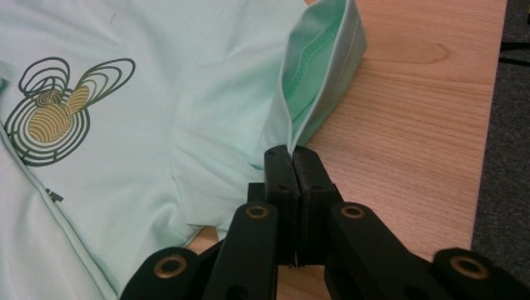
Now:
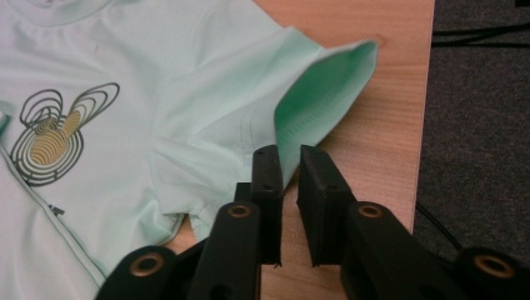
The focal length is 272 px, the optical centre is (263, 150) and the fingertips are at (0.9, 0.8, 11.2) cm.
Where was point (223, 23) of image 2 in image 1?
[258, 10]
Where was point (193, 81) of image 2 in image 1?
[223, 72]
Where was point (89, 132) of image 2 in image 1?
[98, 113]
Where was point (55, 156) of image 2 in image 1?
[56, 135]
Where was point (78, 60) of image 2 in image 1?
[89, 27]
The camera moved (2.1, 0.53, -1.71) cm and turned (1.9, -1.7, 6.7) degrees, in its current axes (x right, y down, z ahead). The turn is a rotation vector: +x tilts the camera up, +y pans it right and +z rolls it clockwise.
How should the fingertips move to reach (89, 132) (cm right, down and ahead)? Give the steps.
Same point in image 1: (98, 113)
Lens distortion: small
Corrected for the turn = (98, 113) rotated by (-1.9, 1.7, -6.7) degrees = (107, 141)
Parallax in x = 107 - 89 = 18 px
Pixels from centre = 107 - 263 = -156 px
Depth = (focal length * move right - pixels from centre * move ahead) / parallax = (272 * 2.1 - (-156) * (-1.71)) / 18 = (571.2 - 266.76) / 18 = 304.44 / 18 = 16.9 cm
Right of the camera = (x - centre x) * depth / focal length = (89 - 263) * 16.9 / 272 = -10.8 cm
Down from the camera = (y - centre y) * depth / focal length = (132 - 150) * 16.9 / 272 = -1.1 cm
Offset = (right, down, depth) - fingertips = (-10.8, -1.1, 16.9) - (0.9, 0.8, 11.2) = (-11.7, -1.9, 5.7) cm
Between the fingers? no
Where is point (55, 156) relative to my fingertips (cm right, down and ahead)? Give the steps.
Same point in image 1: (56, 135)
Lens distortion: small
Corrected for the turn = (56, 135) rotated by (-1.9, 1.7, -6.7) degrees = (69, 167)
Parallax in x = 69 - 55 = 14 px
Pixels from centre = 69 - 263 = -194 px
Depth = (focal length * move right - pixels from centre * move ahead) / parallax = (272 * 2.1 - (-194) * (-1.71)) / 14 = (571.2 - 331.74) / 14 = 239.46 / 14 = 17.1 cm
Right of the camera = (x - centre x) * depth / focal length = (55 - 263) * 17.1 / 272 = -13.1 cm
Down from the camera = (y - centre y) * depth / focal length = (156 - 150) * 17.1 / 272 = 0.4 cm
Offset = (right, down, depth) - fingertips = (-13.1, 0.4, 17.1) - (0.9, 0.8, 11.2) = (-14.0, -0.4, 5.9) cm
Between the fingers? no
